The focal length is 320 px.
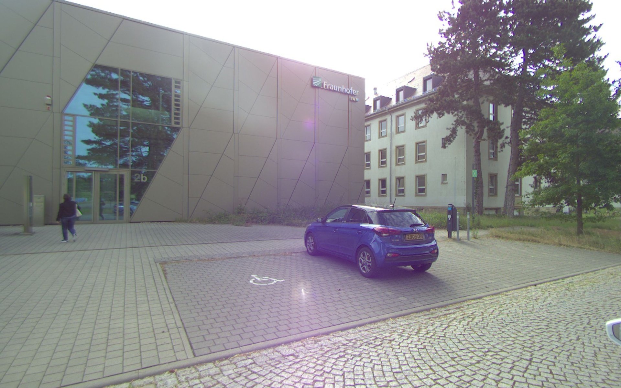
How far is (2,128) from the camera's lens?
13.6 meters

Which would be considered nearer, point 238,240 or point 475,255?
point 475,255

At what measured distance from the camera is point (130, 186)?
15971 mm

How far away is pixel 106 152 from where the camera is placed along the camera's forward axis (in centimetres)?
3549

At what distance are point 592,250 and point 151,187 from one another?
18583 millimetres

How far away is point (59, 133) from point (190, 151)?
5.64 m

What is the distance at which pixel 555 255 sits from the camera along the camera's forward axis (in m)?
9.42

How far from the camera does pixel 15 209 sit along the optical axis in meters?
13.8

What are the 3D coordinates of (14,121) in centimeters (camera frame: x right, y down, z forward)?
(-1288, -311, 1375)

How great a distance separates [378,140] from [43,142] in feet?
107

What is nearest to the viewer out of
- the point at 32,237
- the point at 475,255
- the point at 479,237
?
the point at 475,255

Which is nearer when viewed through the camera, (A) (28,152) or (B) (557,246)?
(B) (557,246)

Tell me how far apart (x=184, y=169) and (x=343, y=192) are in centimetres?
1052

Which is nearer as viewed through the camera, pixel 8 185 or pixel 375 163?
pixel 8 185

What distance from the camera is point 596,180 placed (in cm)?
1243

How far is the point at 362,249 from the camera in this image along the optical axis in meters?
6.71

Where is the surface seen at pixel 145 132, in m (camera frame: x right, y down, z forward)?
(-17.65, -6.50, 33.46)

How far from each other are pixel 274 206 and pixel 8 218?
1190 cm

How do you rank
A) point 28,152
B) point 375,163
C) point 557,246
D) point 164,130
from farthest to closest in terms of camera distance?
point 375,163, point 164,130, point 28,152, point 557,246

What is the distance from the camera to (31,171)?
14.0 metres

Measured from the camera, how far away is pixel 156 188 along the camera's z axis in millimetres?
16474

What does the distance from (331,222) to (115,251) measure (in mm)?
5765

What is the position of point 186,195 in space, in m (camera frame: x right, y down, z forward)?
(-6.84, -0.07, 17.26)
